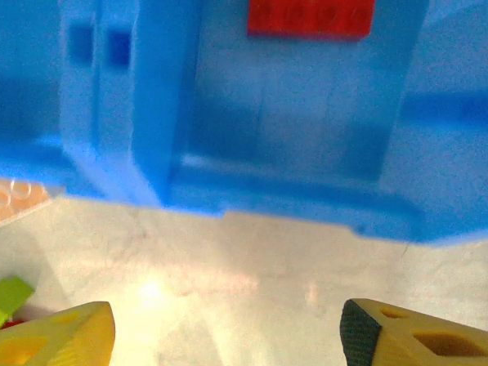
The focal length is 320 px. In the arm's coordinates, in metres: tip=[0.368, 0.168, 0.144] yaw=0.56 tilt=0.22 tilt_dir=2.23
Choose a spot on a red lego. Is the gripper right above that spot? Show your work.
Red lego: pixel (312, 20)
Spot straight below the gripper: (230, 204)
Offset right in the picture ≈ 0.043 m
Offset up in the picture ≈ 0.106 m
Picture right, in the arm's axes = (cos(yaw), sin(yaw)) = (cos(0.56), sin(0.56)) = (0.847, 0.531)
Picture up, in the arm's axes = (-sin(yaw), cos(yaw)) = (-0.531, 0.847)
Move = offset right × picture right + offset up × picture up = 0.043 × (0.847, 0.531) + 0.106 × (-0.531, 0.847) = (-0.020, 0.113) m
New position = tip + move = (0.368, 0.168) + (-0.020, 0.113) = (0.348, 0.281) m
Length of the move = √((-0.020)² + 0.113²) = 0.115 m
Lined up (within 0.02 m)? 0.115 ≥ 0.02, so no
